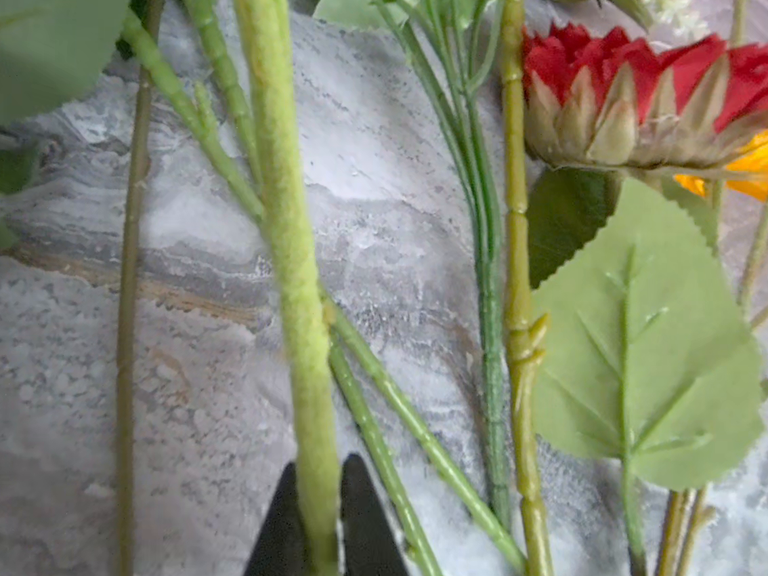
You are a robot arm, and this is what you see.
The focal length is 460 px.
1. Imagine sliding the leaf @ (650,371) to where the green stem @ (420,549) is: how far left/right, up/down and forward/back does it go, by the camera's axes?
left 7.2 cm, down 4.6 cm, back 0.7 cm
2. Is the leaf under 4 cm across?
no
